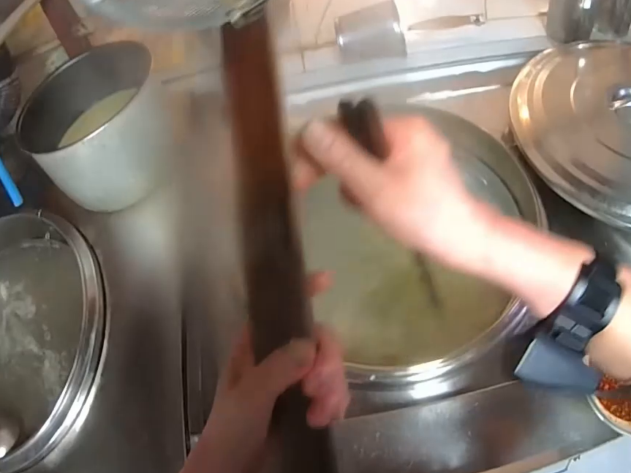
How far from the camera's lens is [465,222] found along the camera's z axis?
24.0cm

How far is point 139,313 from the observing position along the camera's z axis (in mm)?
784

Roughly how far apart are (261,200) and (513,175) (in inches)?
24.27

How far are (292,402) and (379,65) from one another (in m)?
0.804

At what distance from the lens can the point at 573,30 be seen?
2.774ft

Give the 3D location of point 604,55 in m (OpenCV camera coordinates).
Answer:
(0.688, -0.413, 0.844)

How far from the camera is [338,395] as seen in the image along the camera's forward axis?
0.247 meters

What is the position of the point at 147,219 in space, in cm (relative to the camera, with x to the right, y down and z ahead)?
(-28.7, -2.5, 73.4)

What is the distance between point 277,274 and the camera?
10.22 inches

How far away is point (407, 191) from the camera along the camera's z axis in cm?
23.8

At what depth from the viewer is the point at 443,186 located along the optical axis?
0.238m

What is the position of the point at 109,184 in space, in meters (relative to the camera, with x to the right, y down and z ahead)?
(-0.339, -0.079, 0.683)

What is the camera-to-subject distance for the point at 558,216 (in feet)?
2.318

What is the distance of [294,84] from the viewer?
0.928 metres
